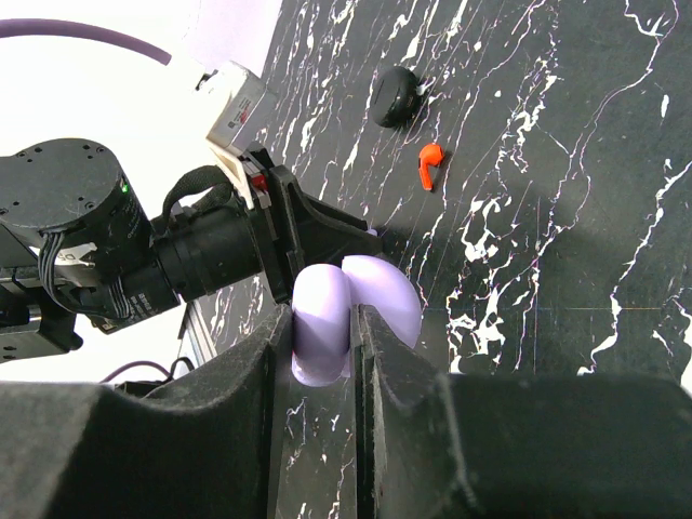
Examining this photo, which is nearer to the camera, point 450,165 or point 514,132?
point 514,132

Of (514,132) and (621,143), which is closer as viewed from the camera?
(621,143)

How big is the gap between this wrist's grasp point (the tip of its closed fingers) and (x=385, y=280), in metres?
0.03

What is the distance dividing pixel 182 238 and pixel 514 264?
195 millimetres

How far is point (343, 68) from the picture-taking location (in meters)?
0.46

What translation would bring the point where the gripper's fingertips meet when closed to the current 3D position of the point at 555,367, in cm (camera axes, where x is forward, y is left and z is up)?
(6.2, -11.3, -3.5)

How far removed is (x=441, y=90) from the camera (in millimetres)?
320

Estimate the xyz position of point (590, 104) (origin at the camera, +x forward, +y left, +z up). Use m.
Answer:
(0.219, -0.127, 0.083)

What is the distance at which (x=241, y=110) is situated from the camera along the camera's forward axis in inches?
8.69

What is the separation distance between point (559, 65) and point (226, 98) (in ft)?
0.61

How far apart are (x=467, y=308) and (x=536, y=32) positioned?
17.3 cm

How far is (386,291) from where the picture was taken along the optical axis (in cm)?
16.0

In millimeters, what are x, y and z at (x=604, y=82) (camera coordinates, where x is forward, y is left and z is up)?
(215, -132, 92)

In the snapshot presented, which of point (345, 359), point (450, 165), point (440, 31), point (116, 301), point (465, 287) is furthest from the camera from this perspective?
point (440, 31)

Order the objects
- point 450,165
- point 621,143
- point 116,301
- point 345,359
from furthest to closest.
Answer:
point 450,165 > point 116,301 > point 621,143 > point 345,359

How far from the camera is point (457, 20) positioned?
31.8 centimetres

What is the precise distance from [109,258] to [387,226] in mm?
205

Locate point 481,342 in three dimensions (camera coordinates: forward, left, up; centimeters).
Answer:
(25.1, -8.0, -4.7)

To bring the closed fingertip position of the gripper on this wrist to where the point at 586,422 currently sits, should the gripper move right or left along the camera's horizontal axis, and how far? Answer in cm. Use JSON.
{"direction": "right", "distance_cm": 2.6}

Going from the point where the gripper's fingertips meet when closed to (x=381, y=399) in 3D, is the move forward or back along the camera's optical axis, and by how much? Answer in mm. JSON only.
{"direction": "back", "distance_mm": 78}

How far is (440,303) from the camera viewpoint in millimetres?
285

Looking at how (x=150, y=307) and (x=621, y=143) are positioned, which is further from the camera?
(x=150, y=307)

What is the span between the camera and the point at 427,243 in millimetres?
305

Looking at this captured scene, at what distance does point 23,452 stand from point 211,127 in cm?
21.0

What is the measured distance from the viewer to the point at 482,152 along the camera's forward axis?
0.28 m

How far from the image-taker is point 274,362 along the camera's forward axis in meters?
0.10

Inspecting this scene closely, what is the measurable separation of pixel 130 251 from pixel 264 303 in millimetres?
315
